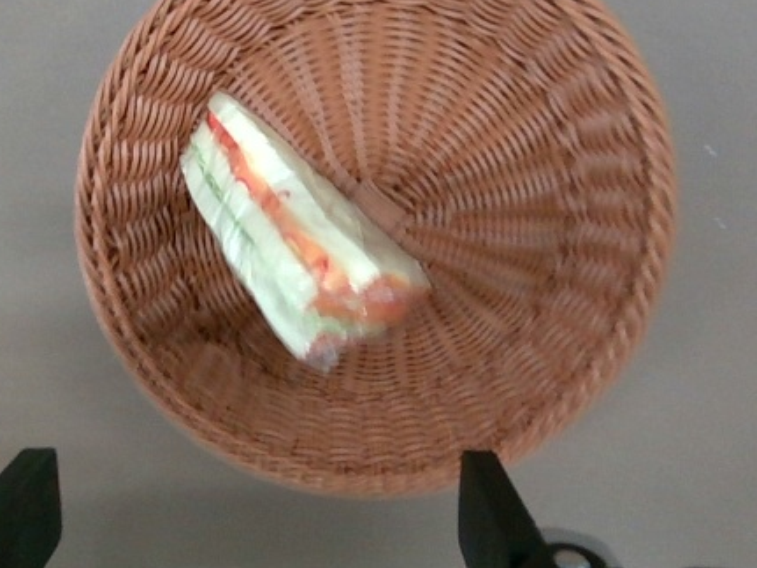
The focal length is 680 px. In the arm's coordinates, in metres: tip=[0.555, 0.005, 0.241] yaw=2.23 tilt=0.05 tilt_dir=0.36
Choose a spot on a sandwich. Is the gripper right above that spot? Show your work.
Sandwich: pixel (295, 234)
Going straight down, the gripper lands at: (287, 313)
Offset right in the picture ≈ 0.003 m
Offset up in the picture ≈ 0.028 m
Picture right, in the arm's axes = (cos(yaw), sin(yaw)) = (cos(2.23), sin(2.23)) = (-0.612, 0.790)
Picture up, in the arm's axes = (-sin(yaw), cos(yaw)) = (-0.790, -0.612)
Move = offset right * picture right + offset up * picture up = 0.003 * (-0.612, 0.790) + 0.028 * (-0.790, -0.612) = (-0.024, -0.015) m
Target = tip + move = (0.555, 0.005) + (-0.024, -0.015) = (0.531, -0.010) m
Length of the move = sqrt((-0.024)^2 + (-0.015)^2) = 0.028 m
Lined up (within 0.02 m)? 0.028 >= 0.02, so no
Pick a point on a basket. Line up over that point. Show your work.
Basket: pixel (538, 39)
Going straight down, the gripper lands at: (287, 313)
Offset right in the picture ≈ 0.121 m
Offset up in the picture ≈ 0.110 m
Picture right, in the arm's axes = (cos(yaw), sin(yaw)) = (cos(2.23), sin(2.23)) = (-0.612, 0.790)
Picture up, in the arm's axes = (-sin(yaw), cos(yaw)) = (-0.790, -0.612)
Move = offset right * picture right + offset up * picture up = 0.121 * (-0.612, 0.790) + 0.110 * (-0.790, -0.612) = (-0.161, 0.028) m
Target = tip + move = (0.555, 0.005) + (-0.161, 0.028) = (0.394, 0.033) m
Length of the move = sqrt((-0.161)^2 + 0.028^2) = 0.163 m
Lined up already (within 0.02 m)? 0.163 >= 0.02, so no
